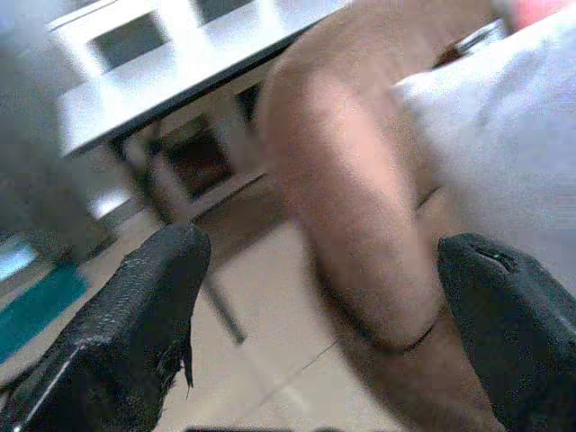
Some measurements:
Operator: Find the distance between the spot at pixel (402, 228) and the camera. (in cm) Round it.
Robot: 49 cm
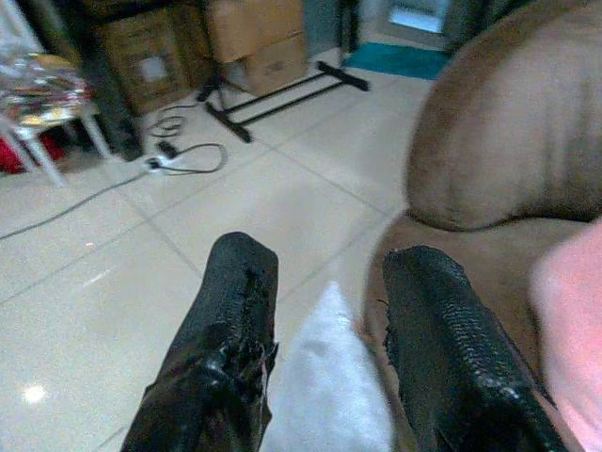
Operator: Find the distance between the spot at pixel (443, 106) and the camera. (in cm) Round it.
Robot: 55 cm
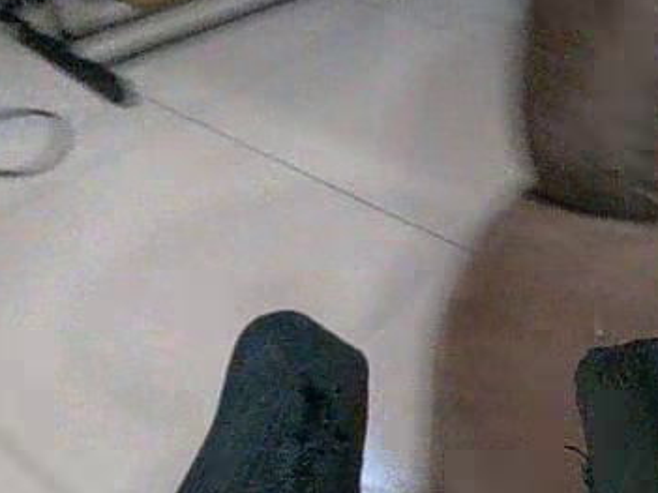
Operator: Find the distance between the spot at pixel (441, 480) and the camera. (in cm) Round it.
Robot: 37 cm
